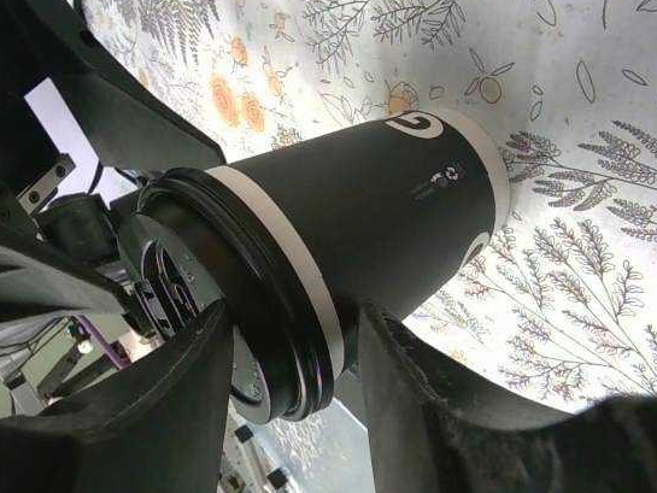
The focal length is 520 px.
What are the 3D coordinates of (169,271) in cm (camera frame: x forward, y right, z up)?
(15.6, -4.8, -0.8)

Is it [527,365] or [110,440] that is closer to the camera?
[110,440]

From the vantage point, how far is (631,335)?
186mm

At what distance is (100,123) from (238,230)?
0.142 metres

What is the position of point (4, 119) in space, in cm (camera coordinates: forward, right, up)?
(22.4, -14.6, 5.7)

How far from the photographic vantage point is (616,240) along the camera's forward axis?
0.571 ft

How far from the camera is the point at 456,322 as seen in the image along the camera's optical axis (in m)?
0.266

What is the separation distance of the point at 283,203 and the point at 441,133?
75mm

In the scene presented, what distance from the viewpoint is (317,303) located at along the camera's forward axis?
13.3 cm

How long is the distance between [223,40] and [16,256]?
0.213 metres

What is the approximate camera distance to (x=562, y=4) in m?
0.153

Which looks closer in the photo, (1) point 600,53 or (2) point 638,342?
(1) point 600,53

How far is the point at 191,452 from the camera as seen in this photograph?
0.282ft

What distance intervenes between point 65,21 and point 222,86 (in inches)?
5.98

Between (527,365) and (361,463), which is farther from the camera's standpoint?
(361,463)

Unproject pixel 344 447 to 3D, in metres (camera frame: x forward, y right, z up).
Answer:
(0.499, 0.014, -0.192)

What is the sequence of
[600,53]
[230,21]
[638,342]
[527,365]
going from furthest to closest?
[230,21]
[527,365]
[638,342]
[600,53]

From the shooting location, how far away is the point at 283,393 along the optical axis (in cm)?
13.7

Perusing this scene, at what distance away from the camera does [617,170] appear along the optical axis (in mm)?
163

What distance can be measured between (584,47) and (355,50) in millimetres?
105

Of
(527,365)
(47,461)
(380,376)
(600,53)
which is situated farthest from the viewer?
(527,365)

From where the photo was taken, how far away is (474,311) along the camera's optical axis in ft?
0.821

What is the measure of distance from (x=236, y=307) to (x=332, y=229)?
1.35 inches
